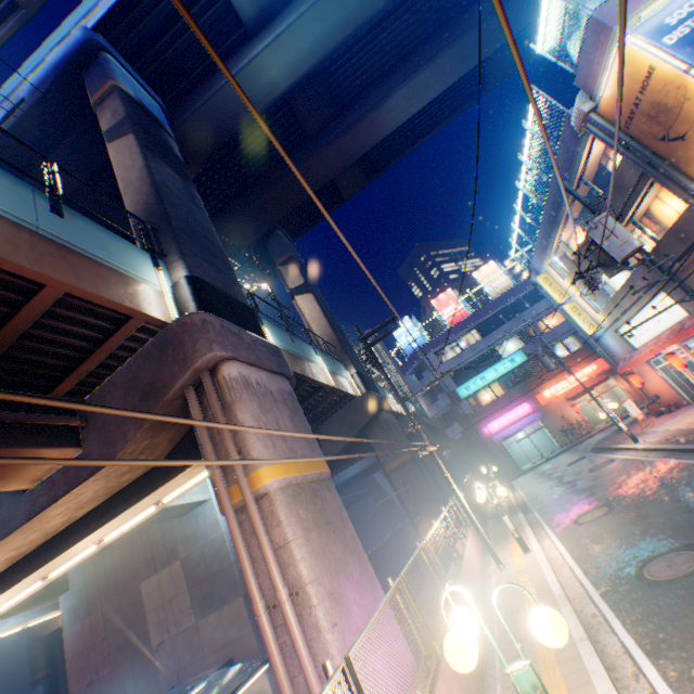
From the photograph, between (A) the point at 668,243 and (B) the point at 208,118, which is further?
(B) the point at 208,118

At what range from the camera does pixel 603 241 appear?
1157 centimetres

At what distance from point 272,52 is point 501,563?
2458cm

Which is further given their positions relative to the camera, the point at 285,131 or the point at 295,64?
the point at 285,131

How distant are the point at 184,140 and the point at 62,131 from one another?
214 inches

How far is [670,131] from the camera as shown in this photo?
10891 millimetres

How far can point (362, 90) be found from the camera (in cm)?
2319

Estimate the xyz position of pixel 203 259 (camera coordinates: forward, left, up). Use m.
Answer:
(10.98, 4.54, 2.76)

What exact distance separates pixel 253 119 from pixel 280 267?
31.8ft

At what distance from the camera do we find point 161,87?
18188 millimetres

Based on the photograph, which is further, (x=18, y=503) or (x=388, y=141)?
(x=388, y=141)

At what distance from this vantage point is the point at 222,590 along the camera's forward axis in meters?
17.1

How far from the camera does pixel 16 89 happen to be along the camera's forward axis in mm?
16594

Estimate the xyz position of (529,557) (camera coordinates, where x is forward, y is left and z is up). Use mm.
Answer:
(10594, -5578, -6439)

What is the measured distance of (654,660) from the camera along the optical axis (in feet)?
16.2

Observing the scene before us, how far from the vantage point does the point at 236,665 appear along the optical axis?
1441cm

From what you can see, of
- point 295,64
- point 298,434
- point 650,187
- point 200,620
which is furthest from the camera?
point 295,64

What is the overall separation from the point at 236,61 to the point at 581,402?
124 feet

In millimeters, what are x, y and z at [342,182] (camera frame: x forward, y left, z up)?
(28266, 397, 13382)

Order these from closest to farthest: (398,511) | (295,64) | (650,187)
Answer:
(650,187)
(295,64)
(398,511)

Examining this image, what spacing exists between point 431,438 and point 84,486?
96.0ft

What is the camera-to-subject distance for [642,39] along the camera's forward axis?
10.3m

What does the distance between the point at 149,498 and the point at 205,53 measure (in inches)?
831
